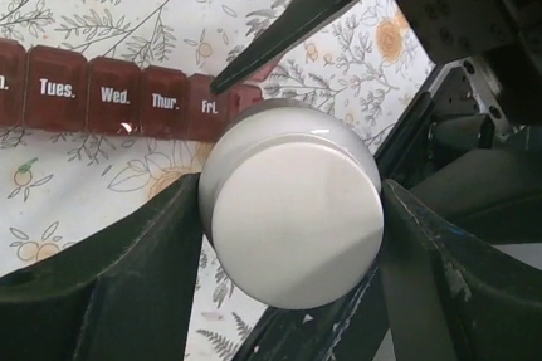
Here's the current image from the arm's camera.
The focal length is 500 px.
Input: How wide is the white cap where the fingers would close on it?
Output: 3.8 centimetres
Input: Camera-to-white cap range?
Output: 10.9 centimetres
